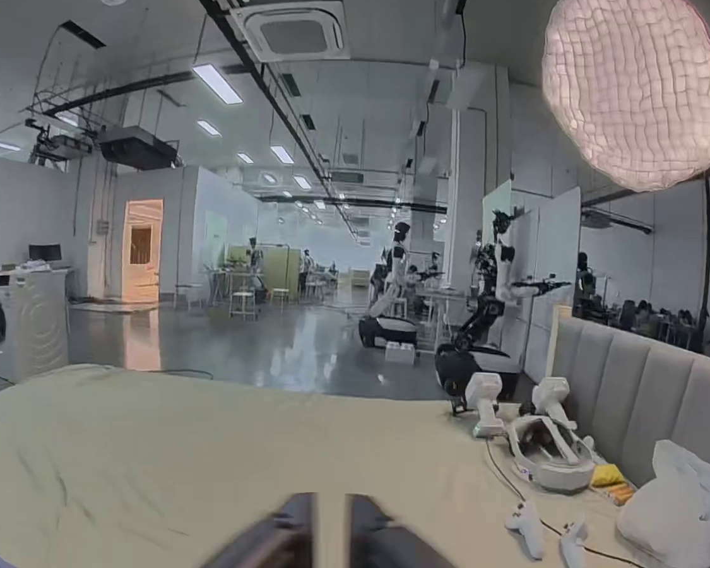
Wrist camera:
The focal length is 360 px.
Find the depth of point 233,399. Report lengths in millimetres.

1075 millimetres

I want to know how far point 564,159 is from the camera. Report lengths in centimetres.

696.4 centimetres

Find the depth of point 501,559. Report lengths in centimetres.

44.1 centimetres

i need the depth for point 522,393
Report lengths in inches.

111.6 inches

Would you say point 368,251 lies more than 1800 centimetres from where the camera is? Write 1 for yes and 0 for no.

0

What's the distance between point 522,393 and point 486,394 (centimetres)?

220.8 centimetres

